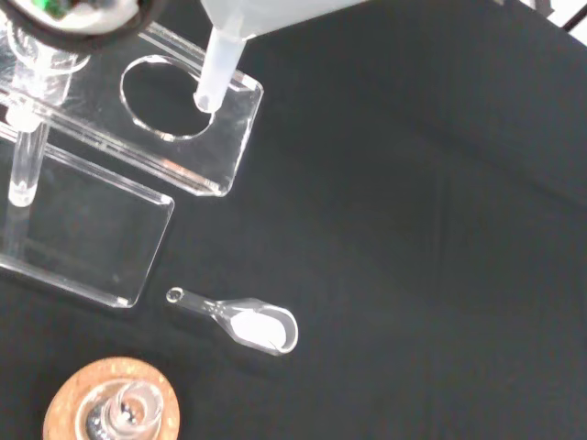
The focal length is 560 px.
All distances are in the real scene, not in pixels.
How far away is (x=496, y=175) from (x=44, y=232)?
19.56 inches

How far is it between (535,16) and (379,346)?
0.63 m

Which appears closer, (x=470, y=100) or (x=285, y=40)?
(x=285, y=40)

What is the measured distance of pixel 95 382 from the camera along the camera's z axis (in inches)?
13.52

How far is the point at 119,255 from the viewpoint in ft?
1.34

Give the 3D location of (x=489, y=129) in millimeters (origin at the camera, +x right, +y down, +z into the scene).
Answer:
(237, -113, 693)

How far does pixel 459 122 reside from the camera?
0.67 meters

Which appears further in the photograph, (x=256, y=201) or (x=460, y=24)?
(x=460, y=24)

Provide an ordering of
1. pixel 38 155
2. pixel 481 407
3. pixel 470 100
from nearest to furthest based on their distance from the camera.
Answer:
pixel 38 155, pixel 481 407, pixel 470 100

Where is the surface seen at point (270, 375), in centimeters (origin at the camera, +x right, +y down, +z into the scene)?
(-2.0, 11.9, 43.1)

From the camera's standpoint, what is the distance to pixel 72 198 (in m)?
0.41

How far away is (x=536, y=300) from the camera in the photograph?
612 millimetres

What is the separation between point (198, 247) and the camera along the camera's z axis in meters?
0.44

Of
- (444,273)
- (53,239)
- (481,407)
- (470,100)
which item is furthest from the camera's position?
(470,100)

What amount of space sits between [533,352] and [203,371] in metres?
0.35

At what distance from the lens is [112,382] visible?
345 mm

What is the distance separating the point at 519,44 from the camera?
806mm

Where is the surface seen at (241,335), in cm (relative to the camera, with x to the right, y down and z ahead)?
(-4.2, 8.8, 42.8)

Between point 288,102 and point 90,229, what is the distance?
236 millimetres

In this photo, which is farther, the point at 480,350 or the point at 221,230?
the point at 480,350

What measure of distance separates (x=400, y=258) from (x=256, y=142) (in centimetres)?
17.7

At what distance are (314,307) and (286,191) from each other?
0.11 m

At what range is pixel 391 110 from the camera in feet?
2.03
